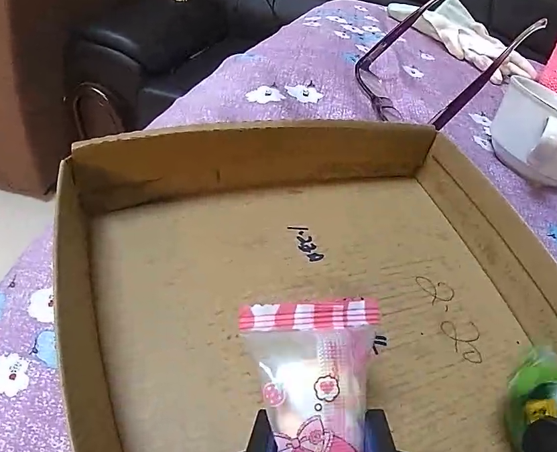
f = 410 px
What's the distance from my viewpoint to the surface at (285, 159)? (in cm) About 21.3 cm from the camera.
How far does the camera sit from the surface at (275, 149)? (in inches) Around 8.1 in.
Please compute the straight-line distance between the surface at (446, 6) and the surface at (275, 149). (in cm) It's about 47.3 cm.
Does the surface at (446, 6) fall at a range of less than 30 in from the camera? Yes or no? Yes.
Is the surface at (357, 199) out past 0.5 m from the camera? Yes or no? No.
